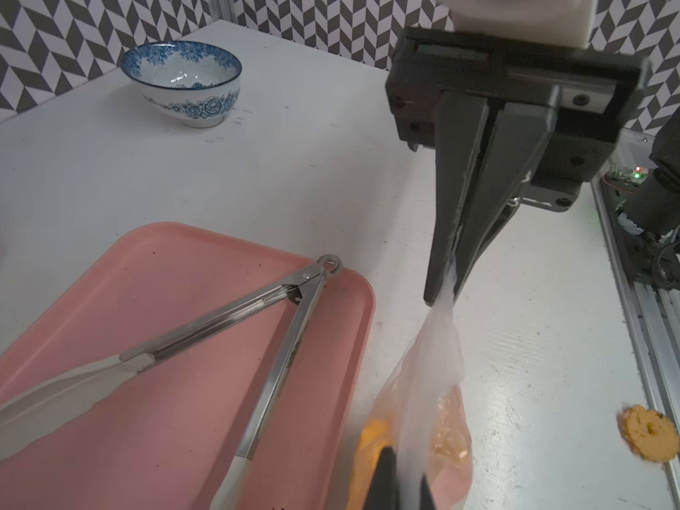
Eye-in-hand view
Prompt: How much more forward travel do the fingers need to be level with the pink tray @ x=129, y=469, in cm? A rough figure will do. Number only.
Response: 7

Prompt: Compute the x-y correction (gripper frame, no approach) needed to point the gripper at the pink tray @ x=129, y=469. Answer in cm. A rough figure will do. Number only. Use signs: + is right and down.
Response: [-18, 11]

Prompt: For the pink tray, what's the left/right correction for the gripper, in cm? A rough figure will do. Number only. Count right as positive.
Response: -18

